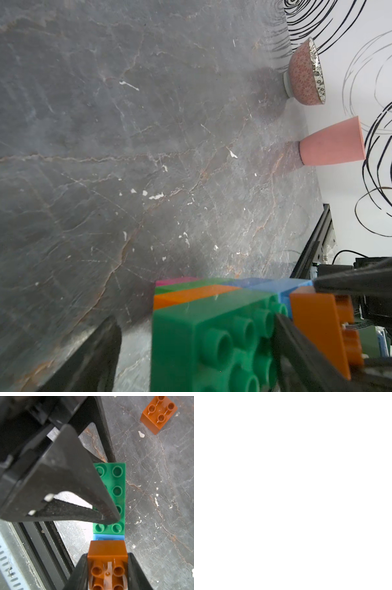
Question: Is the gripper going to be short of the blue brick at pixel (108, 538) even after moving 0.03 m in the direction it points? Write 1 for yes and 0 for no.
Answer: 0

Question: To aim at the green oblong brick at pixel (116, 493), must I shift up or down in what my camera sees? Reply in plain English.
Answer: It has to go up to point at the green oblong brick at pixel (116, 493).

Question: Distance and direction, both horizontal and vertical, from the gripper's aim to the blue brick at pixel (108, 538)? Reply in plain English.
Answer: 0.001 m right and 0.006 m up in the gripper frame.

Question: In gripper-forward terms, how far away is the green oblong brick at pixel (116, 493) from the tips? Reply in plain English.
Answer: I'd say 0.031 m.

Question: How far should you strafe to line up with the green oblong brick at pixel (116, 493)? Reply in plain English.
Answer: Estimate: 0.008 m right.

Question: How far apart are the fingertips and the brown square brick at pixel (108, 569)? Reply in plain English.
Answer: Roughly 0.008 m.

